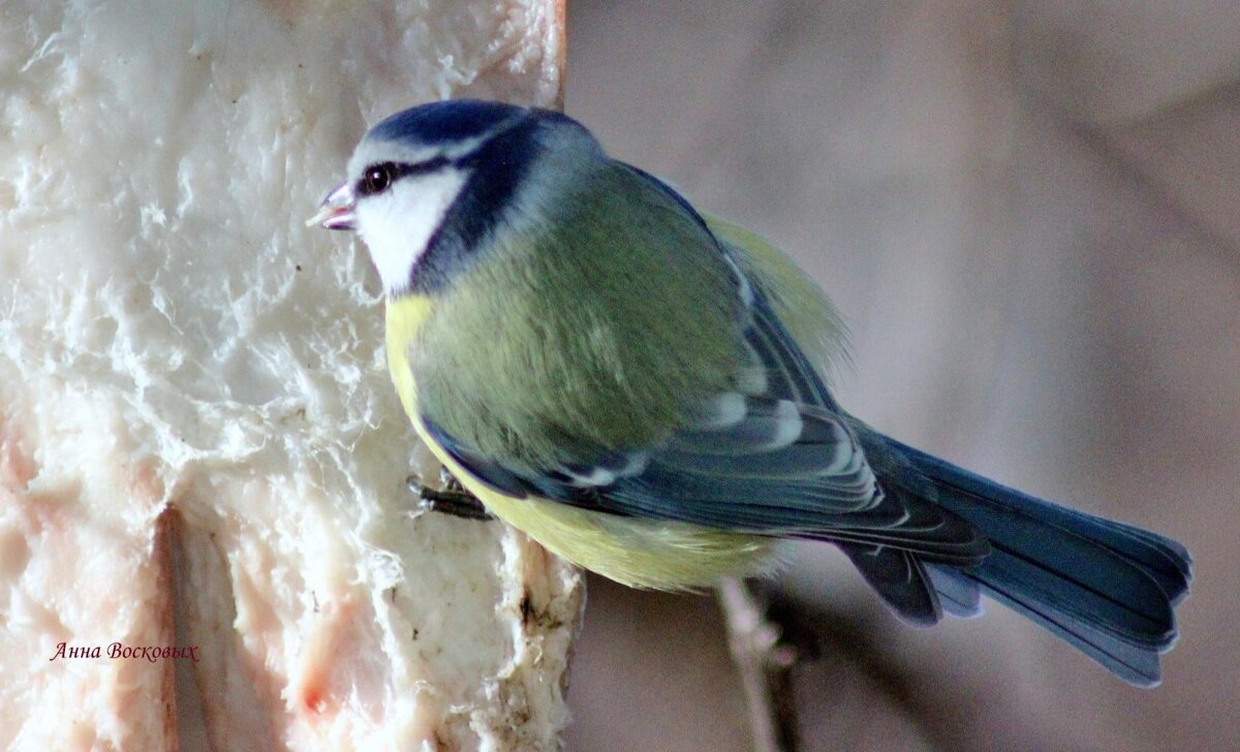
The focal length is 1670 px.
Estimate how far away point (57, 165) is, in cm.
18.7
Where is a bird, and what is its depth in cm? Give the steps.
Position in the image: (684, 390)
Edges: (331, 192), (1155, 663)
Span in pixels = sqrt((1155 - 331)^2 + (663 - 192)^2) = 949 px
Physical span ≈ 11.0 cm
Distance from the camera = focal length * physical span / span in pixels = 1670 * 11.0 / 949 = 19.4 cm
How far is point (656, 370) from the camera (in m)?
0.189
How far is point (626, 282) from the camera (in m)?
0.193
